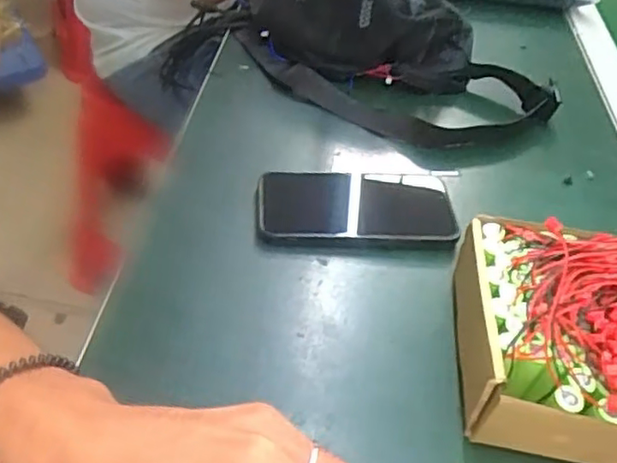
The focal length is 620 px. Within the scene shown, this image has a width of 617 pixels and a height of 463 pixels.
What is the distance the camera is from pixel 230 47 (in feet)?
2.136

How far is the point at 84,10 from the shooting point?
3.040ft

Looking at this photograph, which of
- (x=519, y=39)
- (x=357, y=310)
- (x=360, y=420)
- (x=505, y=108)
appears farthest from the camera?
(x=519, y=39)

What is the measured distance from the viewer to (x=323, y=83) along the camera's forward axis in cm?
58.4

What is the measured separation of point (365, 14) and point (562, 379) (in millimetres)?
366

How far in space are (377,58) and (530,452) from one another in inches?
15.22

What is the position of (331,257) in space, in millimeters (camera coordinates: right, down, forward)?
(16, 18, 449)

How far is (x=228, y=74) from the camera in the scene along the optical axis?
0.614 meters

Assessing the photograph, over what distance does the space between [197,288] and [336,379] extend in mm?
108

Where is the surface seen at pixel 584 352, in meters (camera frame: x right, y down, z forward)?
(0.145, 0.063, 0.345)

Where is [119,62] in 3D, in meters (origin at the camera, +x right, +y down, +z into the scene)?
(-0.306, -0.274, 0.969)

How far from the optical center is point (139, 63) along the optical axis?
952mm

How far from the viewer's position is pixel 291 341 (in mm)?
393

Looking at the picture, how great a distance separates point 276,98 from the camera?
59.1 cm

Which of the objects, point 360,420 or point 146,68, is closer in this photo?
point 360,420

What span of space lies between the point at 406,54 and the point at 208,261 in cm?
30.5

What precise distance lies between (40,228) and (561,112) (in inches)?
49.69

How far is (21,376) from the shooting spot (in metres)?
0.273

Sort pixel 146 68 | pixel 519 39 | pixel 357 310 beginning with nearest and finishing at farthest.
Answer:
1. pixel 357 310
2. pixel 519 39
3. pixel 146 68

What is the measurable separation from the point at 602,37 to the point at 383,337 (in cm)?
57.0

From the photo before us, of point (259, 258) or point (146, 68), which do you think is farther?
point (146, 68)

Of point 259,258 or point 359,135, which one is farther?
point 359,135

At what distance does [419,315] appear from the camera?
0.422m
